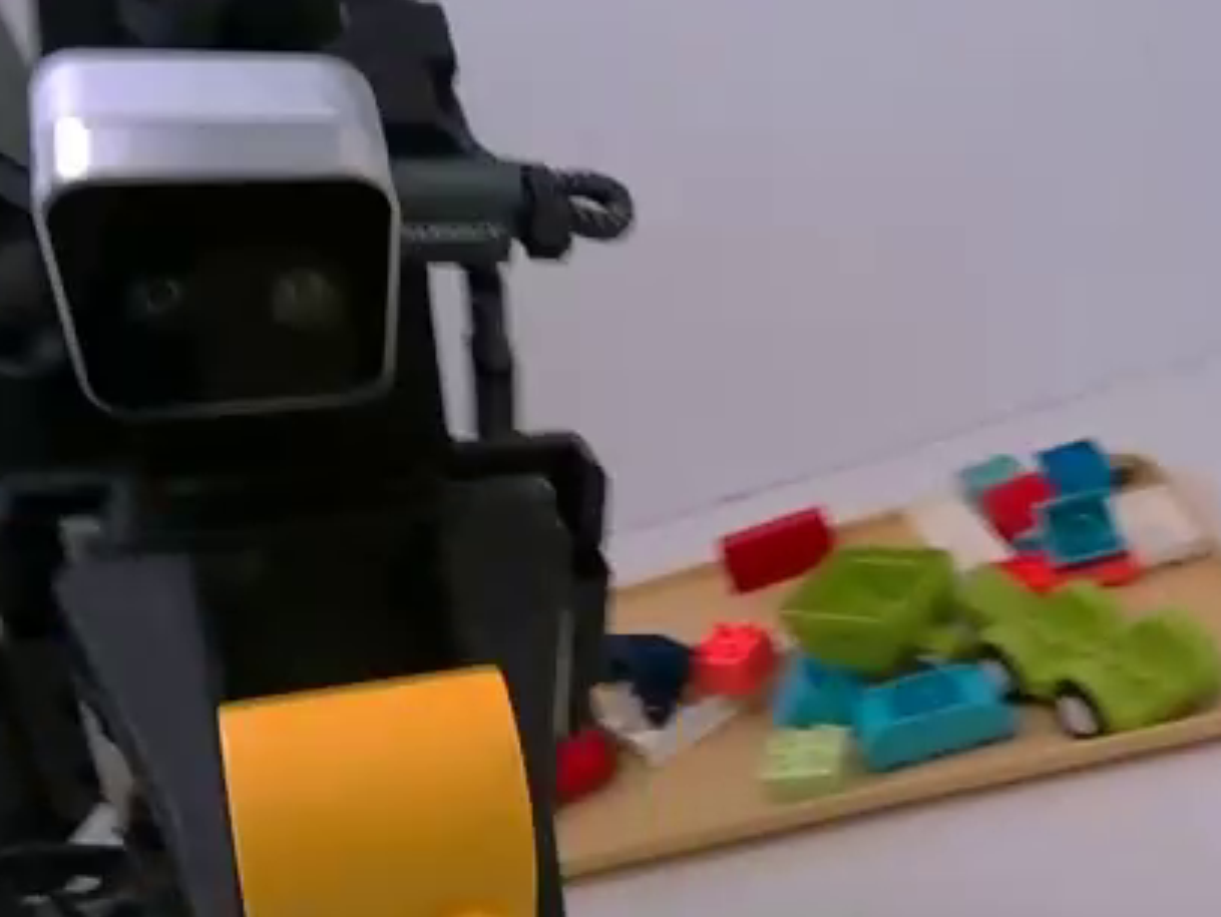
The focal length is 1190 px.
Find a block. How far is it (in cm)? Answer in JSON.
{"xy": [786, 548], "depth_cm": 67.8}
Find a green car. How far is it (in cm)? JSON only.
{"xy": [1153, 671], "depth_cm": 45.5}
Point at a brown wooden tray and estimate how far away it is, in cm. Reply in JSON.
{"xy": [699, 804], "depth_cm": 52.0}
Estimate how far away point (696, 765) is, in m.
0.548
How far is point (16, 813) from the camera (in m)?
0.425
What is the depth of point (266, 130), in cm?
14.4
